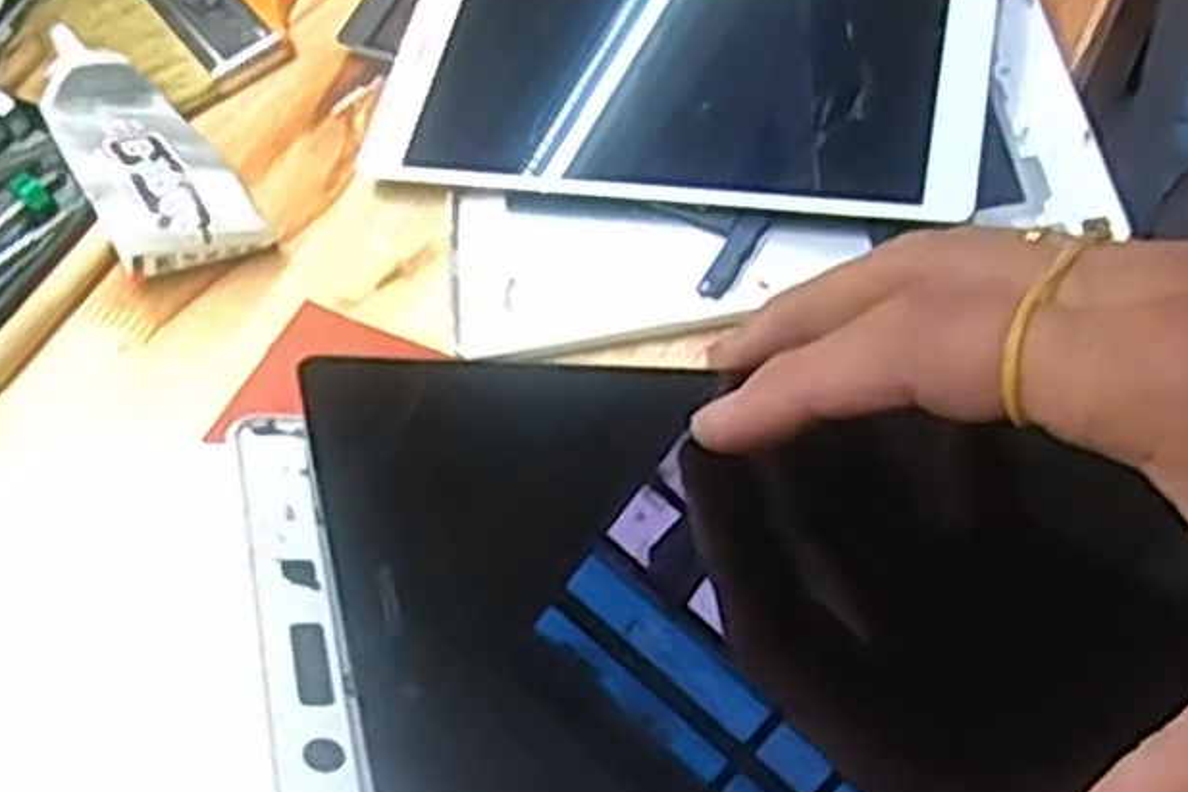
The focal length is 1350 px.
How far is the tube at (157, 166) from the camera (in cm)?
46.6
